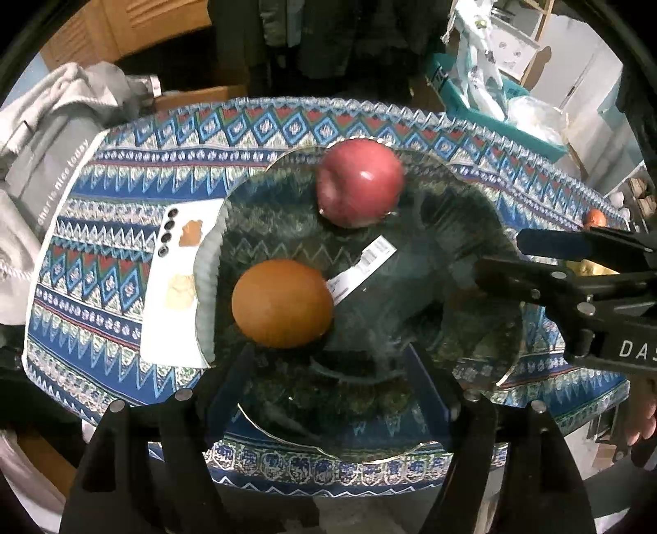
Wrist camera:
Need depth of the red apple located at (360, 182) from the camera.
6.5 in.
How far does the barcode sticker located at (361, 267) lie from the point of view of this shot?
8.3 in.
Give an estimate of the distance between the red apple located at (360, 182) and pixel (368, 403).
6.3 in.
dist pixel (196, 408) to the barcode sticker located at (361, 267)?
6.7 in.
